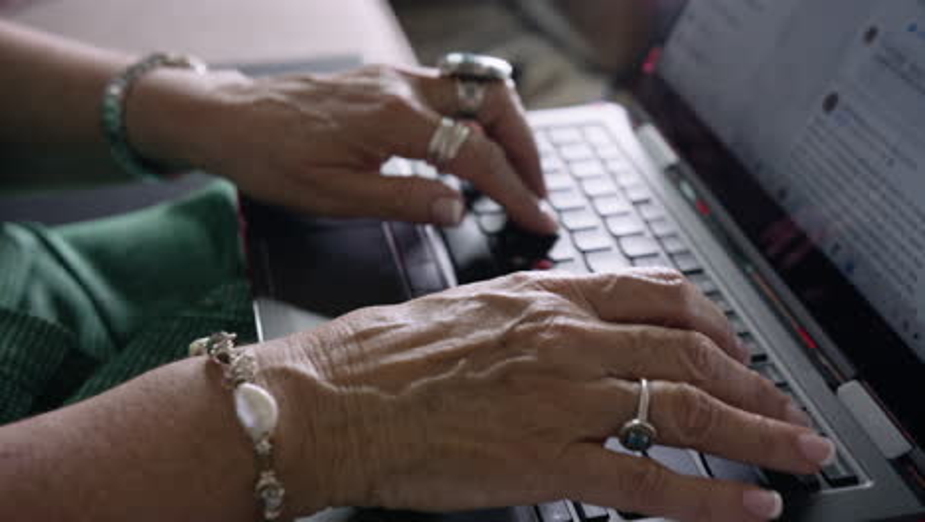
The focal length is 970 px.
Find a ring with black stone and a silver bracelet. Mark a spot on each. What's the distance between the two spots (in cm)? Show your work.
Ring with black stone: pixel (639, 426), depth: about 31.2 cm
Silver bracelet: pixel (117, 109), depth: about 45.1 cm
Offset in the image plane: about 24.9 cm
Depth offset = 45.1 - 31.2 = 13.9 cm
Distance = sqrt(offset in the image plane^2 + depth offset^2) = sqrt(24.9^2 + 13.9^2) = 28.5 cm
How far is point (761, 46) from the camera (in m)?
0.411
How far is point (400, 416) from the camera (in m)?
0.312
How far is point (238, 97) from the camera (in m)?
0.428
